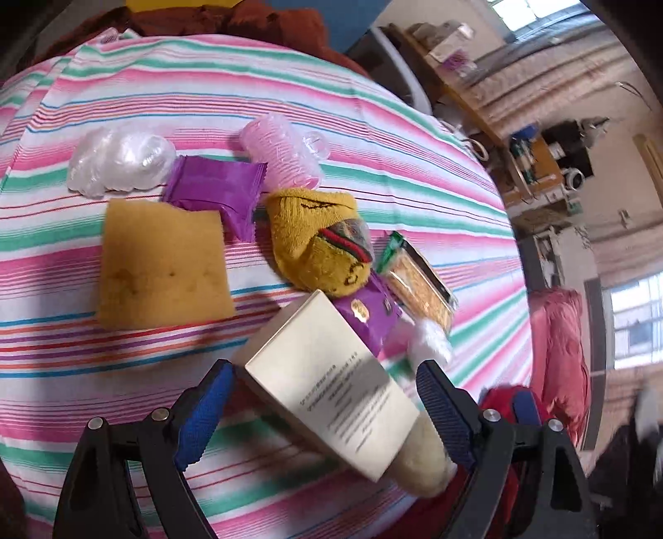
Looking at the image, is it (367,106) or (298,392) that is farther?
(367,106)

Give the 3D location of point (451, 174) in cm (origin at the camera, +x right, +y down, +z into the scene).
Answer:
(20.1, -18.3, 34.0)

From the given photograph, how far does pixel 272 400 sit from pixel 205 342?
0.054 meters

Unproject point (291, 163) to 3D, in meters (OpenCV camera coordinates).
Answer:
(-0.022, -0.081, 0.149)

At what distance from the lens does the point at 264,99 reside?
7.21 inches

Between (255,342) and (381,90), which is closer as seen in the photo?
(255,342)

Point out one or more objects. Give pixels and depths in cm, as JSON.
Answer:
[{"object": "pink hair roller", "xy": [281, 153], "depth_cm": 14.8}, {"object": "purple wrapper", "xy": [216, 189], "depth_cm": 12.3}, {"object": "cream box", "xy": [331, 390], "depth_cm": 10.6}, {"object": "yellow sock", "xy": [319, 240], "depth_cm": 13.8}, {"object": "tabletop", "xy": [373, 124], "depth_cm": 25.5}, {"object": "yellow sponge", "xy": [162, 265], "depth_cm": 9.8}]

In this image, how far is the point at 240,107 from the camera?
0.169m

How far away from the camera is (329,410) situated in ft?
0.340

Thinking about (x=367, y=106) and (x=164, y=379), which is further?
(x=367, y=106)

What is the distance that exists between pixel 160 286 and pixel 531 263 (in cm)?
275.2

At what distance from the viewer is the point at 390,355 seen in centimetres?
19.5

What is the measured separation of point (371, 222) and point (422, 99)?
0.449m

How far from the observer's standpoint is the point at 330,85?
0.230 metres

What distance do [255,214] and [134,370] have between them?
124 mm

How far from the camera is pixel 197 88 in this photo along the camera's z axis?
0.149 m

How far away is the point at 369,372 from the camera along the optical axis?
0.388 ft

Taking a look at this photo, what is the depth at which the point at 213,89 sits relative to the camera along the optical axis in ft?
0.515
